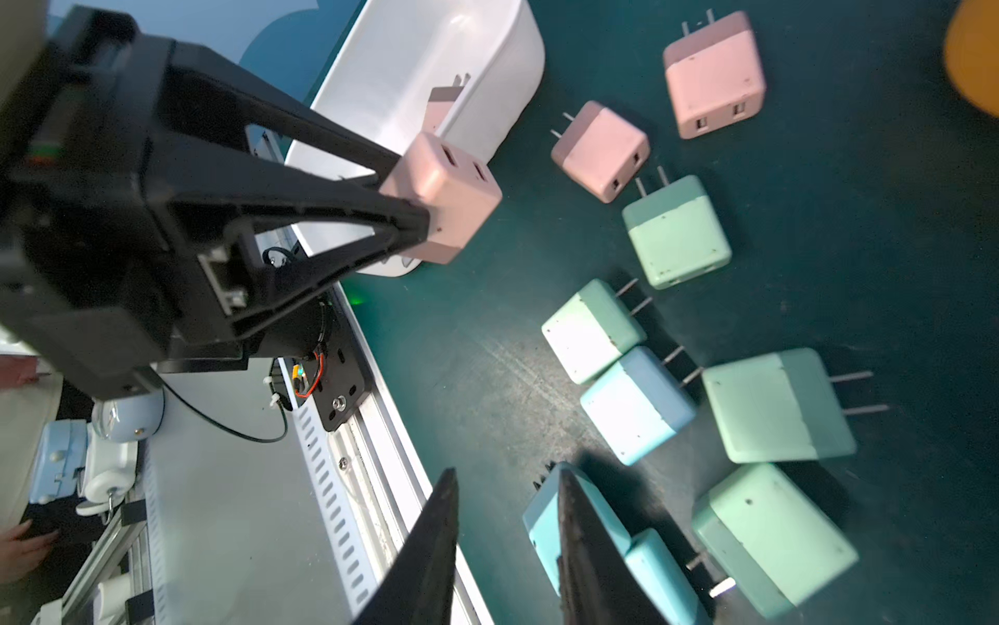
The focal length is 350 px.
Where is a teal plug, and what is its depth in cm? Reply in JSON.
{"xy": [671, 222], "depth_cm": 18.6}
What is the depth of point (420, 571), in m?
0.069
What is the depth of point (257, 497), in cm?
38.5
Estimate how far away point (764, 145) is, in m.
0.190
